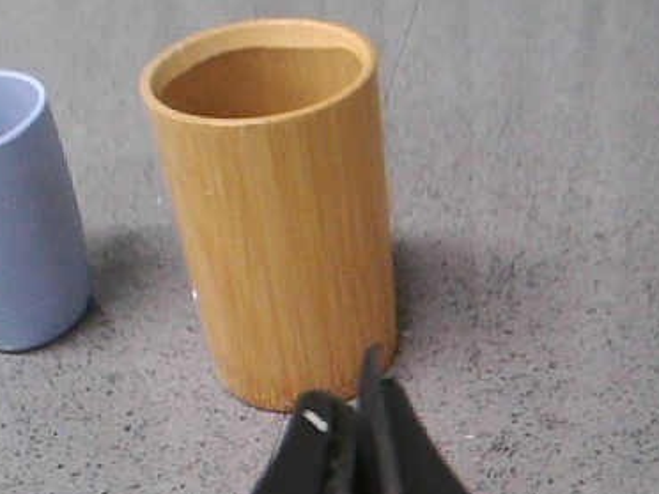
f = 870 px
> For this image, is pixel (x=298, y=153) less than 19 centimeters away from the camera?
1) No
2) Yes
1) No
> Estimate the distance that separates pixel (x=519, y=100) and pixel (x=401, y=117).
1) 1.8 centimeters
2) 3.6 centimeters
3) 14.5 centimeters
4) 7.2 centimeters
4) 7.2 centimeters
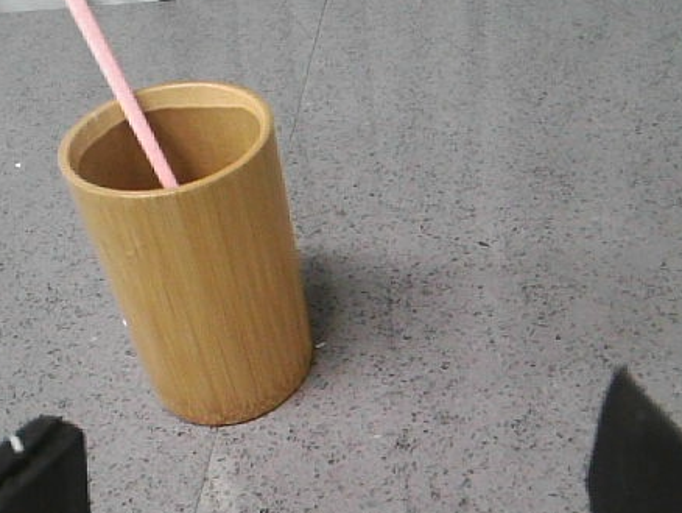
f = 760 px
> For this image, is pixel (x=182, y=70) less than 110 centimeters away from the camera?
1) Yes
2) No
1) Yes
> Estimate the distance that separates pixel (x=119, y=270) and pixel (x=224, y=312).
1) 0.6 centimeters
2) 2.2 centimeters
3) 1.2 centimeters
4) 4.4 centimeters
4) 4.4 centimeters
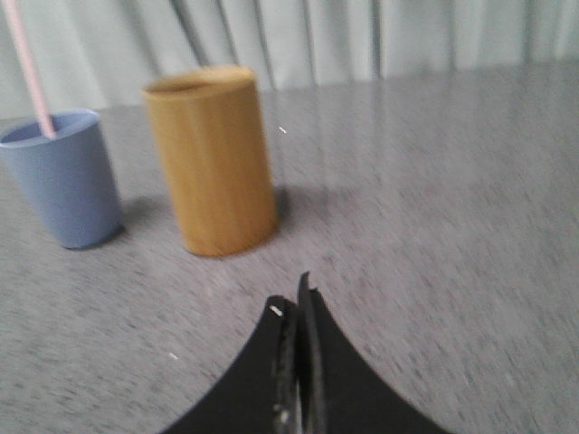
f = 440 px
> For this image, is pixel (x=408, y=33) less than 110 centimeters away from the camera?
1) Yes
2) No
1) Yes
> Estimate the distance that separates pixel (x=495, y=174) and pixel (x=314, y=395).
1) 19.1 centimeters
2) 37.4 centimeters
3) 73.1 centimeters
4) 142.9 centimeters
2) 37.4 centimeters
